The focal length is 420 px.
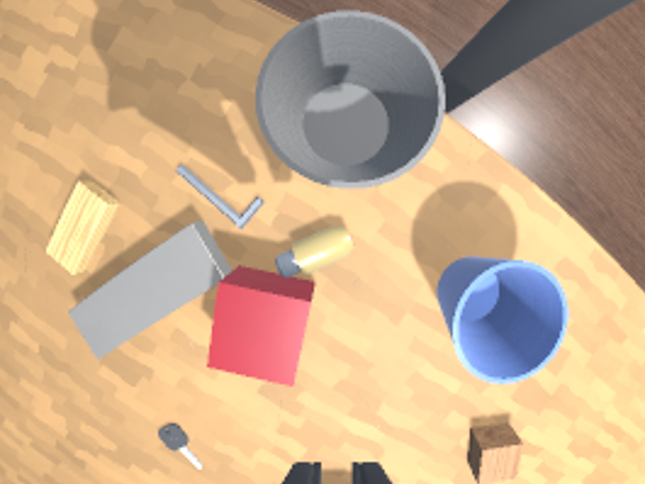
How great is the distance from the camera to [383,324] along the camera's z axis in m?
0.28

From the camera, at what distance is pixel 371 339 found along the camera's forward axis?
0.28 m

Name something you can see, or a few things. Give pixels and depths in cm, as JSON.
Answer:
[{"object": "block", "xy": [259, 324], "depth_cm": 22.7}, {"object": "plug", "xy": [315, 251], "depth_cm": 25.3}, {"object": "hex key", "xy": [220, 203], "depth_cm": 26.7}, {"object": "cube", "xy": [495, 453], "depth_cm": 25.5}, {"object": "cup", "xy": [502, 317], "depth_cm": 25.6}]

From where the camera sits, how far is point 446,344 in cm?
28.0

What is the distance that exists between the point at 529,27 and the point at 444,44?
0.72m

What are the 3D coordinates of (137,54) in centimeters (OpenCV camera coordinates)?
(-13.0, -13.8, 26.1)

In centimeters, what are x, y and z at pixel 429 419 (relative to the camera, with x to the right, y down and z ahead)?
(8.1, 13.2, 28.7)

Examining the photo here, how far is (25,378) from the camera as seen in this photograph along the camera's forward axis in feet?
0.96

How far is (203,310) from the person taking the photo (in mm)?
282

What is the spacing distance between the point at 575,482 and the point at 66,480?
1.624 feet

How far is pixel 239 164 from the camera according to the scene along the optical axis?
10.60 inches

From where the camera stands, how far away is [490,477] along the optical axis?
257 millimetres

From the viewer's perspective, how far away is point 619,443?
28.7 centimetres
